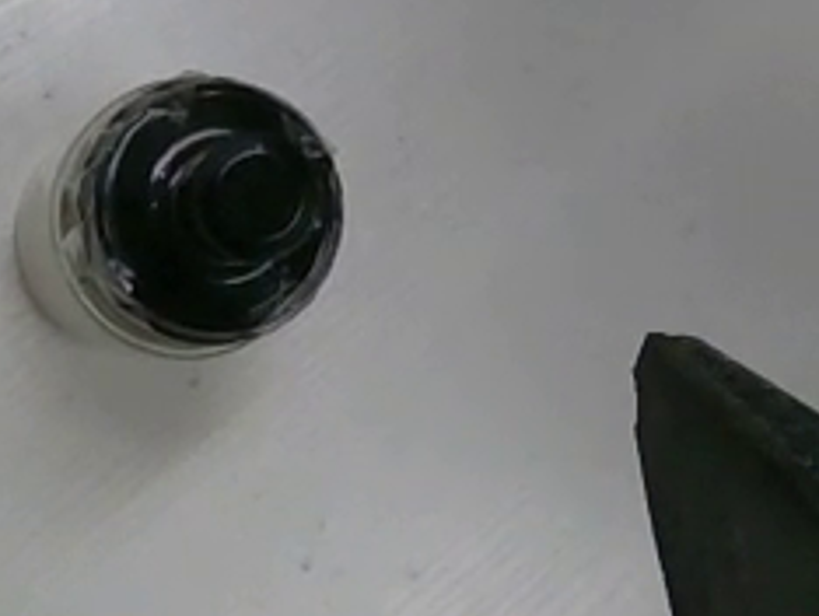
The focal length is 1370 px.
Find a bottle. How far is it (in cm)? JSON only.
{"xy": [176, 236], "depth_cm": 27.8}
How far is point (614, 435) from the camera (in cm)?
43.1
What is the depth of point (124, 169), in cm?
28.1
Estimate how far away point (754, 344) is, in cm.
45.0
